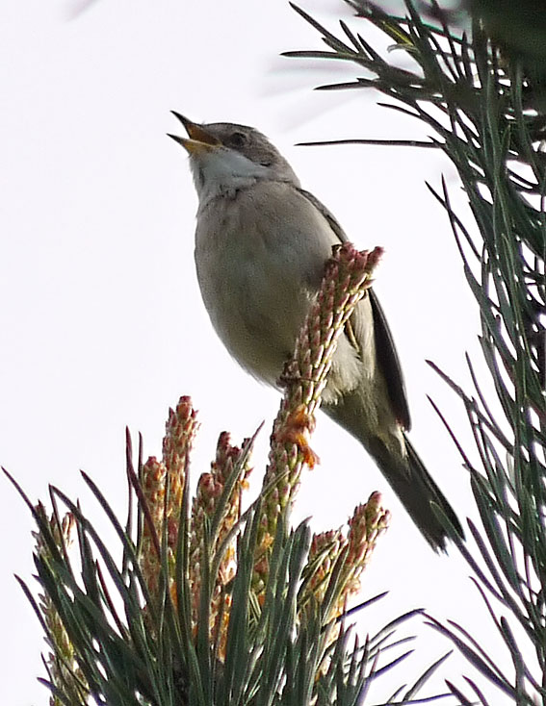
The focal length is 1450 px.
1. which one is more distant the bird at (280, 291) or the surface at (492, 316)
the bird at (280, 291)
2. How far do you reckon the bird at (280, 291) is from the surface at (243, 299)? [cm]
approximately 1.1 cm
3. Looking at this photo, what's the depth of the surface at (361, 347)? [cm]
approximately 38.2 cm
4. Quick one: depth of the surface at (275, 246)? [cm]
approximately 36.2 cm
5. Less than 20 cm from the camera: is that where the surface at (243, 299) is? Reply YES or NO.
NO
